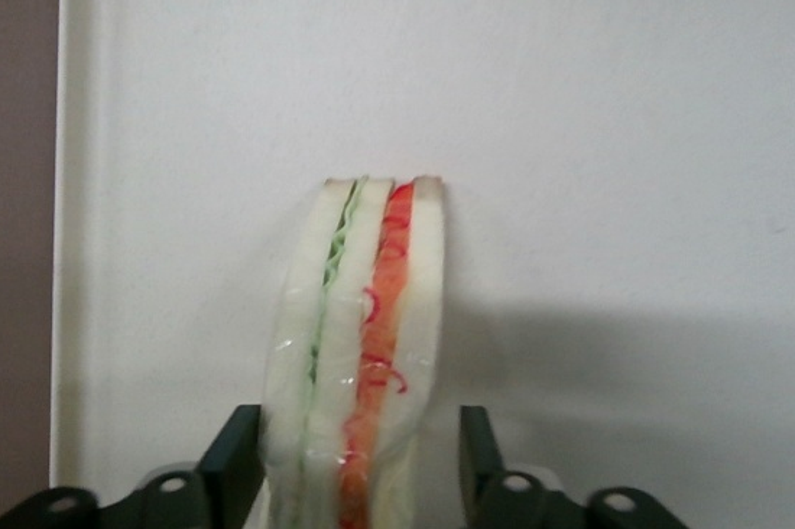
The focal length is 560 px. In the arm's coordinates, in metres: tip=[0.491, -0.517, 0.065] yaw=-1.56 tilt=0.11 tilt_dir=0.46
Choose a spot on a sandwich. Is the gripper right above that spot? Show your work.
Sandwich: at (359, 359)
Going straight down, the gripper lands at: (364, 429)
Error right in the image: about 0.001 m
Error up in the image: about 0.025 m
Image right, in the arm's axes = (cos(yaw), sin(yaw)) = (cos(-1.56), sin(-1.56)) = (0.011, -1.000)
Image up, in the arm's axes = (-sin(yaw), cos(yaw)) = (1.000, 0.011)
Move = error right * image right + error up * image up = 0.001 * (0.011, -1.000) + 0.025 * (1.000, 0.011) = (0.025, -0.001) m
Goal = tip + move = (0.491, -0.517) + (0.025, -0.001) = (0.516, -0.518) m
Length of the move = sqrt(0.025^2 + (-0.001)^2) = 0.025 m
Lined up (within 0.02 m)? 0.025 >= 0.02, so no
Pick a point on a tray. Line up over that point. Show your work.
Tray: at (633, 113)
Going straight down, the gripper lands at: (364, 429)
Error right in the image: about 0.097 m
Error up in the image: about 0.099 m
Image right, in the arm's axes = (cos(yaw), sin(yaw)) = (cos(-1.56), sin(-1.56)) = (0.011, -1.000)
Image up, in the arm's axes = (-sin(yaw), cos(yaw)) = (1.000, 0.011)
Move = error right * image right + error up * image up = 0.097 * (0.011, -1.000) + 0.099 * (1.000, 0.011) = (0.100, -0.096) m
Goal = tip + move = (0.491, -0.517) + (0.100, -0.096) = (0.591, -0.613) m
Length of the move = sqrt(0.100^2 + (-0.096)^2) = 0.139 m
Lined up before the move (within 0.02 m)? 0.139 >= 0.02, so no
